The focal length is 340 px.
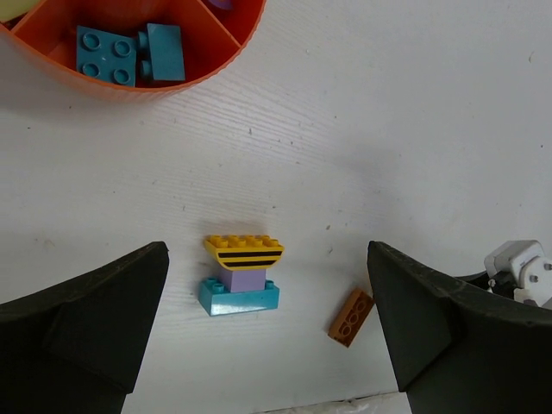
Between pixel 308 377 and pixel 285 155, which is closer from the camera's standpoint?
pixel 285 155

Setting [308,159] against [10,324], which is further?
[308,159]

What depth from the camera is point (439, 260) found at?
18.32 inches

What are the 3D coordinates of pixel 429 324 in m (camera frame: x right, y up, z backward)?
(0.040, -0.030, -0.090)

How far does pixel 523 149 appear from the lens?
0.528m

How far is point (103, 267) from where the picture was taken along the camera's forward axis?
0.110 metres

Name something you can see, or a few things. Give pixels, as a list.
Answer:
- orange bowl (172, 82)

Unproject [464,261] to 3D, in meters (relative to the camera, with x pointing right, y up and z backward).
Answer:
(0.275, -0.074, -0.495)

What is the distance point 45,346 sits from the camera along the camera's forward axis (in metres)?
0.074

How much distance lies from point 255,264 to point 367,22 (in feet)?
0.870

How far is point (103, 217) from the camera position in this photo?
25.1 cm

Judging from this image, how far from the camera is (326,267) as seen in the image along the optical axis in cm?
36.6

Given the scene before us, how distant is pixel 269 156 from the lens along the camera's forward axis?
310mm

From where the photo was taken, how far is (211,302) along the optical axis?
0.272 m

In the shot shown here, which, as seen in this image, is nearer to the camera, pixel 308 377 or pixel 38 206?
pixel 38 206

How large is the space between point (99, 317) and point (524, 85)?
0.622 meters

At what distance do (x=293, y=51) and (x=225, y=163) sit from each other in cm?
12.0

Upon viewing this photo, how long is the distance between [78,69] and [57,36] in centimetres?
2.0
